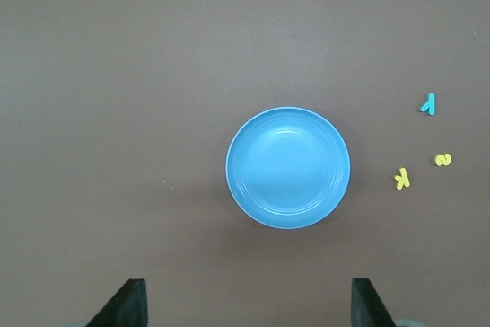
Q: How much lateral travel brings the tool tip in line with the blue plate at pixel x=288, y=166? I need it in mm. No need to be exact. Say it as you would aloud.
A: Thirty-seven millimetres right.
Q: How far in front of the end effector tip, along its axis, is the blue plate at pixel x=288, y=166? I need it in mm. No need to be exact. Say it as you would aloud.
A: Four hundred nine millimetres.
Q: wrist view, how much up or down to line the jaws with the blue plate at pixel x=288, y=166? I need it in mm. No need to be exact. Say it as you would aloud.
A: Seven millimetres up.
